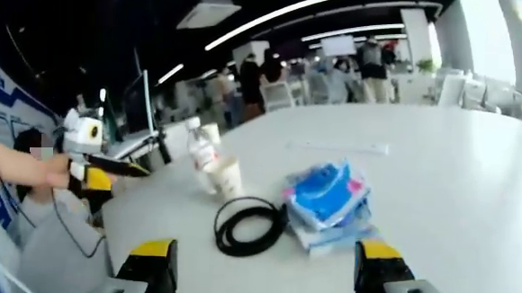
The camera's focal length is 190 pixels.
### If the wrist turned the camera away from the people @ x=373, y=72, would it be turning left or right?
left

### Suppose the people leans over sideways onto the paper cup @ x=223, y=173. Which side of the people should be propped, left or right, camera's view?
left

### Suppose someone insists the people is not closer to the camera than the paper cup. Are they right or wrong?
right

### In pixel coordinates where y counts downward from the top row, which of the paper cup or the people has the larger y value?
the paper cup

